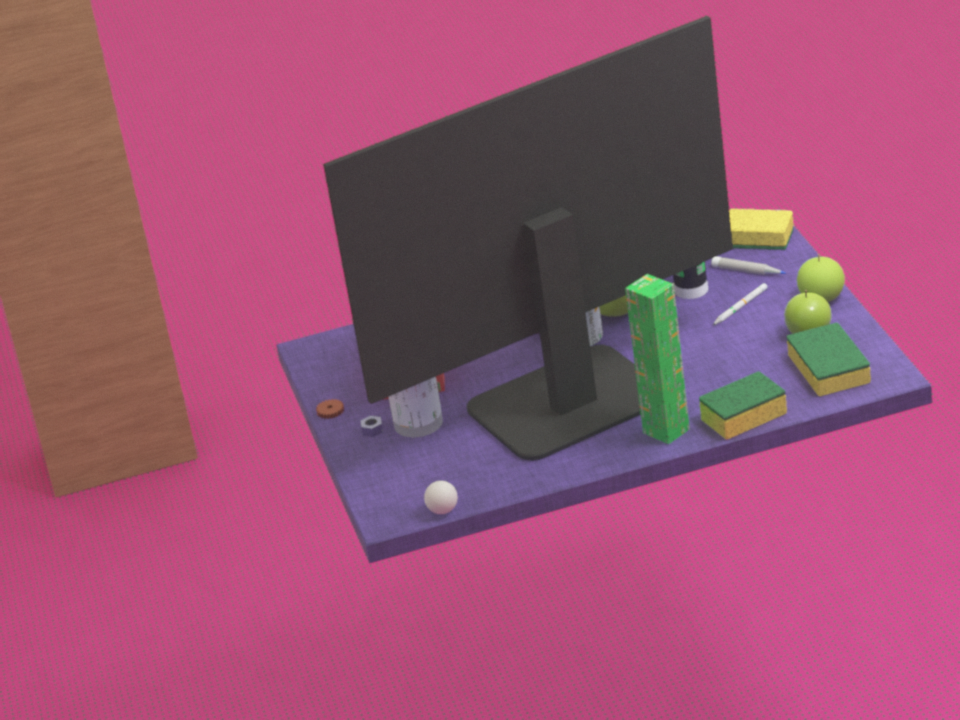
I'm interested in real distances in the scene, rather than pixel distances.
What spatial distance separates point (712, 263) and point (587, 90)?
0.50m

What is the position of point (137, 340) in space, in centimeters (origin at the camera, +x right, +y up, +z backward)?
(-60.3, 3.4, -458.0)

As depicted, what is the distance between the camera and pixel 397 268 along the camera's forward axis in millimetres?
3076

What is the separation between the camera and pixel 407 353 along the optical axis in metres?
3.14

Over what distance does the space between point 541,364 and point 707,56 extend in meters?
0.47

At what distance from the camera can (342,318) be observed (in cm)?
508.8

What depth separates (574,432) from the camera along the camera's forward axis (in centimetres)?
323.1

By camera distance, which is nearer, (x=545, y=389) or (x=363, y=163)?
(x=363, y=163)

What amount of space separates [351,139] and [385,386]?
264.3cm

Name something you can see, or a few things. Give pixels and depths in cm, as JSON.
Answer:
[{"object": "box", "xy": [657, 358], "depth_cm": 313.2}]

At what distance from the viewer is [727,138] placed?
5496 mm

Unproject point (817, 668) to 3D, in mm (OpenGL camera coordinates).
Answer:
(521, -476, -4014)

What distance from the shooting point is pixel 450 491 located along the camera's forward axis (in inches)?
122.85

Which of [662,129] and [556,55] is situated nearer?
[662,129]

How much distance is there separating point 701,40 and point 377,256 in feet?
1.59

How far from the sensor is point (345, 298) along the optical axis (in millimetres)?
5151

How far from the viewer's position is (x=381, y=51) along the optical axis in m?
6.08

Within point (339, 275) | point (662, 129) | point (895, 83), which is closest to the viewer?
point (662, 129)
